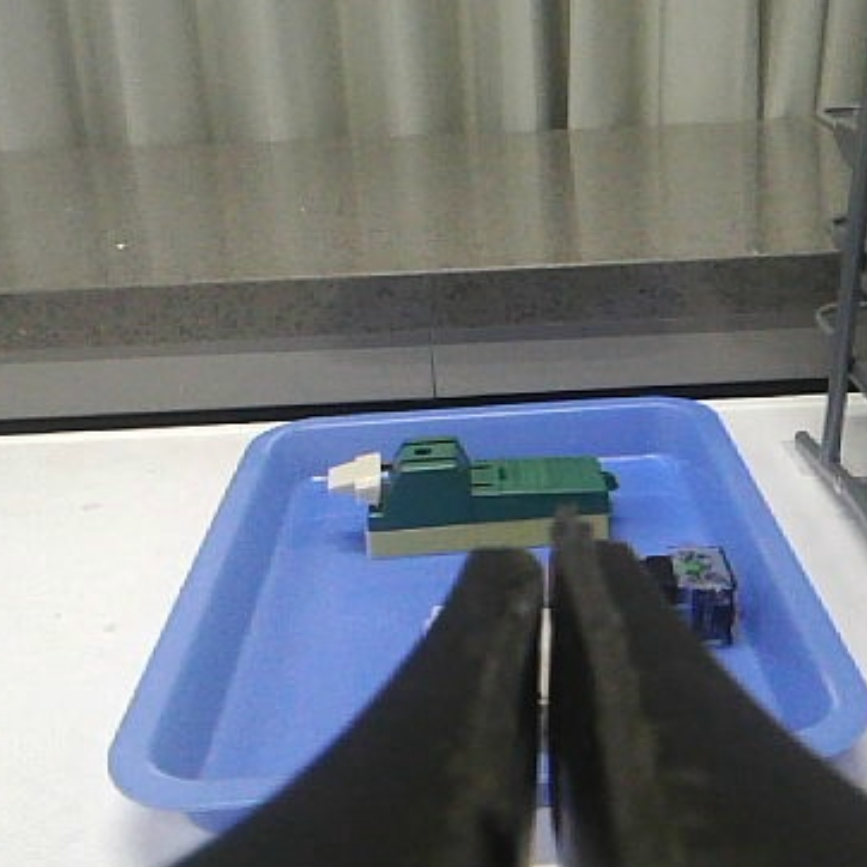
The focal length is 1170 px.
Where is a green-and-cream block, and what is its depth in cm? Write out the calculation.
Location: (487, 499)
Edge pixels: (370, 501), (614, 481)
Apparent size = √((614 − 370)² + (501 − 481)²) = 245 px
Real size ≈ 12.0 cm
Distance = focal length × real size / apparent size = 1170 × 12.0 / 245 = 57.3 cm
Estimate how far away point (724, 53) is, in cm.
131.7
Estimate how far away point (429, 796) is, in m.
0.07
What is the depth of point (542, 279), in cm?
74.7
